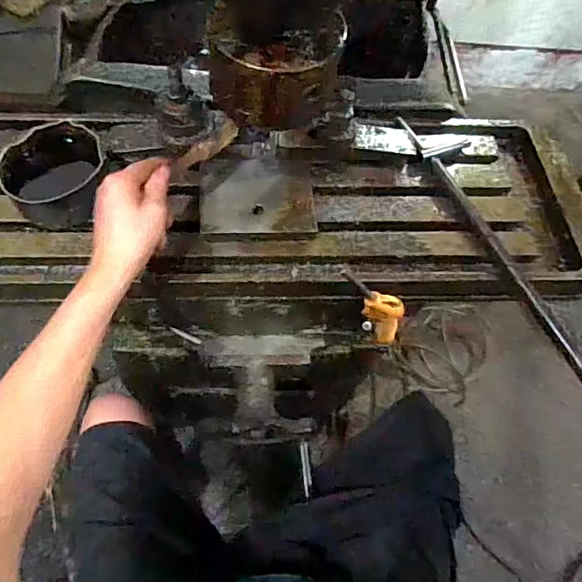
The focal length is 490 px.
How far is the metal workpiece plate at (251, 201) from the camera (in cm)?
55.0
